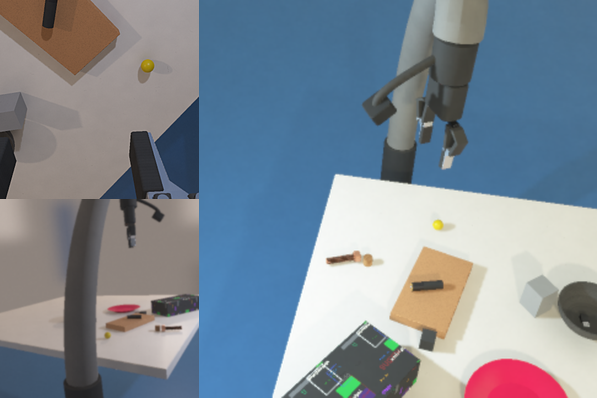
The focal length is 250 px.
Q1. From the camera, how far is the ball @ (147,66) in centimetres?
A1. approximately 47 cm

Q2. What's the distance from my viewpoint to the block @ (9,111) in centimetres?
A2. approximately 46 cm

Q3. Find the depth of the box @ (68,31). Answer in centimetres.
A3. approximately 42 cm

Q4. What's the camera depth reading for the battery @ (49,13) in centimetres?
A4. approximately 38 cm

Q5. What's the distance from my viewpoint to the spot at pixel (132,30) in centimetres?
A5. approximately 45 cm

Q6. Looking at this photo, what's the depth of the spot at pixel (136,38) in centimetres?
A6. approximately 46 cm

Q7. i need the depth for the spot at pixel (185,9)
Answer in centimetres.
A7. approximately 43 cm

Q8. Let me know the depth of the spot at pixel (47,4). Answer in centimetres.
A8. approximately 37 cm

